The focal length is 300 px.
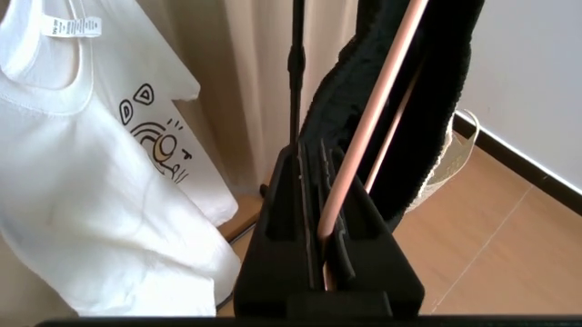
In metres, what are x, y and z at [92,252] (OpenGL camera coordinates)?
(-0.154, -0.070, -0.230)

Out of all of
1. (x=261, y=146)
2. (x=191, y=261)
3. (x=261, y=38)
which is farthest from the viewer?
(x=261, y=146)

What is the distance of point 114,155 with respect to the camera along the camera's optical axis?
0.296 m

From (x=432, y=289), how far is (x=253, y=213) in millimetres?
754

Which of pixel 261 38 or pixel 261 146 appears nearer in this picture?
pixel 261 38

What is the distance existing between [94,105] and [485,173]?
158.4cm

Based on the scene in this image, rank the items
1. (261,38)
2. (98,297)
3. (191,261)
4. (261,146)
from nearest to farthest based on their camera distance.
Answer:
(98,297) → (191,261) → (261,38) → (261,146)

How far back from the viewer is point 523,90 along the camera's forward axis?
1.150 meters

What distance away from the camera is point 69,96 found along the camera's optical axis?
25.0 centimetres

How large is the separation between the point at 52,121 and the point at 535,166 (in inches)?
63.85

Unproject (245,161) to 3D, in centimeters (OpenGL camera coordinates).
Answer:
(-15.9, 1.1, -109.5)

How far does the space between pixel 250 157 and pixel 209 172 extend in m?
0.433

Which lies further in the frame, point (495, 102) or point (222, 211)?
point (495, 102)

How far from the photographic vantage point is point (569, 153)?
1.129 m

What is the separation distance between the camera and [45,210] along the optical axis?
0.214 m

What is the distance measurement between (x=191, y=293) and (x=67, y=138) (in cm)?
24.7

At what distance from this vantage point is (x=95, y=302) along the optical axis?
0.719ft

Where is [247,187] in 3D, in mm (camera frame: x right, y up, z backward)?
(-169, -98, -1247)

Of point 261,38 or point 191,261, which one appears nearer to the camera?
point 191,261

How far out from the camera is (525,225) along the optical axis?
1.251 meters

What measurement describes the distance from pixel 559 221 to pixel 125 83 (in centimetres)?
167.0

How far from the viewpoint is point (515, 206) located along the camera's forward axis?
1.302m

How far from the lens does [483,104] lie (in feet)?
4.330
